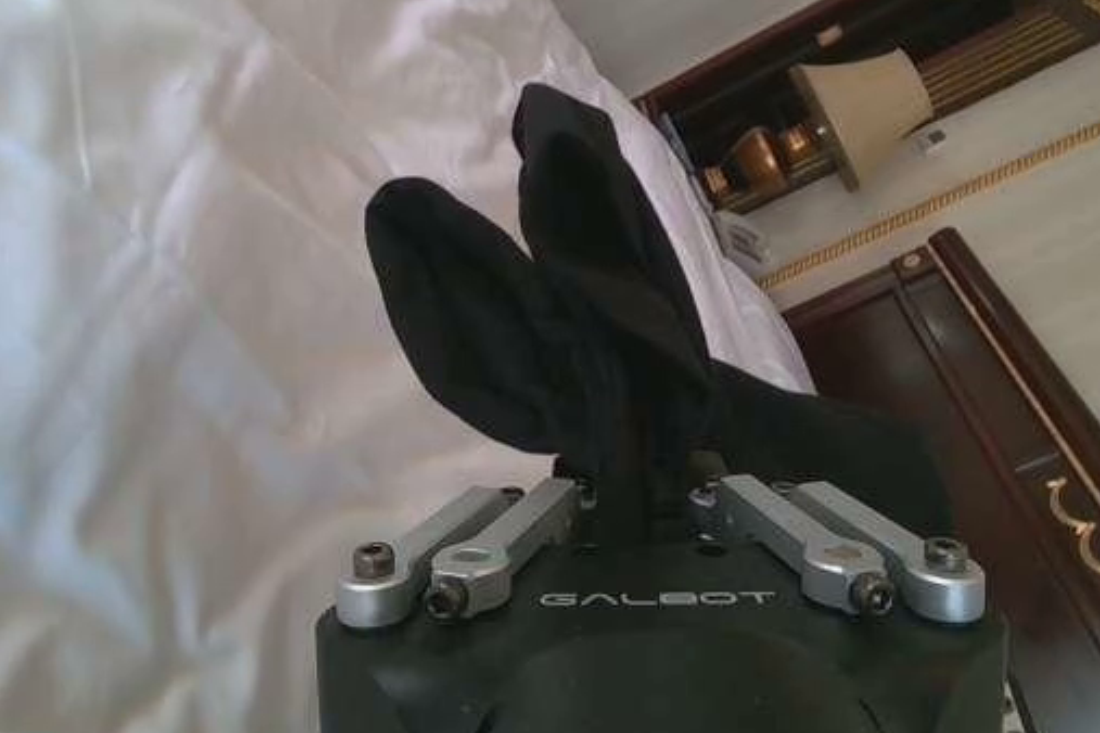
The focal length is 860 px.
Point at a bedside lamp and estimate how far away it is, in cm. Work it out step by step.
Location: (868, 105)
Opposite edges: (819, 131), (922, 79)
Span in pixels = √((922 - 819)² + (131 - 79)²) = 115 px
Actual span ≈ 32.5 cm
Distance = focal length · actual span / span in pixels = 860 · 32.5 / 115 = 243.0 cm
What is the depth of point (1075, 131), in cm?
241.3
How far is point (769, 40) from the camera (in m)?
3.574
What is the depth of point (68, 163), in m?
0.288
